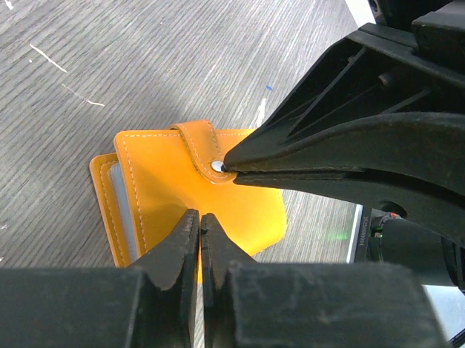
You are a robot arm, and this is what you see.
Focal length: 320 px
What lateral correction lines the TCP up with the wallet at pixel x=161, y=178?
Left 1.6 centimetres
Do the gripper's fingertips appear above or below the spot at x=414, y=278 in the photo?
Above
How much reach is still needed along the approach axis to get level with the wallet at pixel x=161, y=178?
1.0 centimetres
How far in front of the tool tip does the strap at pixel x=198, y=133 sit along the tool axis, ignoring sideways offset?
3.9 centimetres
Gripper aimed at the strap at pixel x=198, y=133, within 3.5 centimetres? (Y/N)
Y
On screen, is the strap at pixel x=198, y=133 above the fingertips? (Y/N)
Y
